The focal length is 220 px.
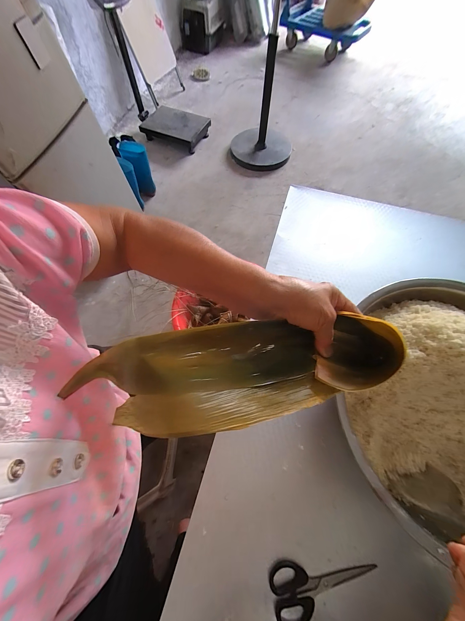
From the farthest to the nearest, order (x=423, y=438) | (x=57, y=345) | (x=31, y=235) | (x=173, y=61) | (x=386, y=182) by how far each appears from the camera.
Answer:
(x=173, y=61)
(x=386, y=182)
(x=423, y=438)
(x=57, y=345)
(x=31, y=235)

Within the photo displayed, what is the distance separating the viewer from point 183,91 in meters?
1.697

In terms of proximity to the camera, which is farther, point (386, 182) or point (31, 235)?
point (386, 182)

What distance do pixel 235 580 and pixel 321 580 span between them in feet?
0.386

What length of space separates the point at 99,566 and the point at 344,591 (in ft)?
1.109

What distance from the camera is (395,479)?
32.8 cm

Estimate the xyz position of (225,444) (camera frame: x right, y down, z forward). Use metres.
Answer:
(-0.011, 0.228, 0.384)

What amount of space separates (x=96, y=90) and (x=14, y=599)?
195.3 cm

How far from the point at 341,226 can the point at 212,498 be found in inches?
23.88

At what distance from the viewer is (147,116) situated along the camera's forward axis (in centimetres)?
144.0

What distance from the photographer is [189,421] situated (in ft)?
0.557

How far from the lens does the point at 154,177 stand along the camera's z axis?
1350 millimetres

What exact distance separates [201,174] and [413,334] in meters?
1.418

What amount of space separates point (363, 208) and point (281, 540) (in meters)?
0.678

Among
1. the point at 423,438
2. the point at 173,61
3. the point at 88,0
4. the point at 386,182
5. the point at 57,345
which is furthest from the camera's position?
the point at 173,61

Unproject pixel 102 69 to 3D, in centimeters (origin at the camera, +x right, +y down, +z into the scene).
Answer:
(-71.9, -133.2, 124.1)

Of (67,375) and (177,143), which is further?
(177,143)

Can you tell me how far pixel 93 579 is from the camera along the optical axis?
294 millimetres

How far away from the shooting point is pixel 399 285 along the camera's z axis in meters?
0.380

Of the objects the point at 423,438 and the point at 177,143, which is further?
the point at 177,143

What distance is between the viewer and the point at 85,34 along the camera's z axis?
1.144 m

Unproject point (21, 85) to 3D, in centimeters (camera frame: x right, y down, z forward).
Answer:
(-55.1, -58.8, 58.7)

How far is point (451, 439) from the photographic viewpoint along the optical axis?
1.079 ft
